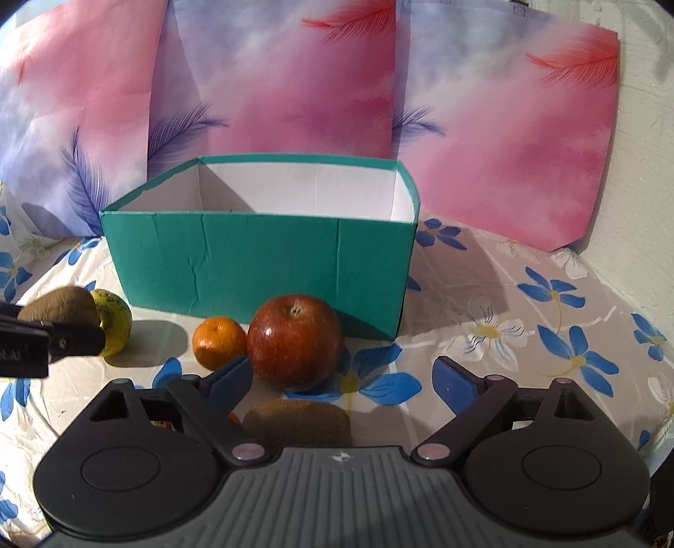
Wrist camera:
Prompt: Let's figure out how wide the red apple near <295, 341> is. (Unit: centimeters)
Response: About 6.6 centimeters

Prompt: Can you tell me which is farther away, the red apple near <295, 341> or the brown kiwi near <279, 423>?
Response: The red apple

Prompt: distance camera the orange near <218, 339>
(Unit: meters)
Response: About 0.214 meters

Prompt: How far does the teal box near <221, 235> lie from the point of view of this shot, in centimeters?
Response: About 22.0 centimeters

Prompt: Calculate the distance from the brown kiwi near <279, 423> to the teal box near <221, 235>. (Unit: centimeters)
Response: About 14.0 centimeters

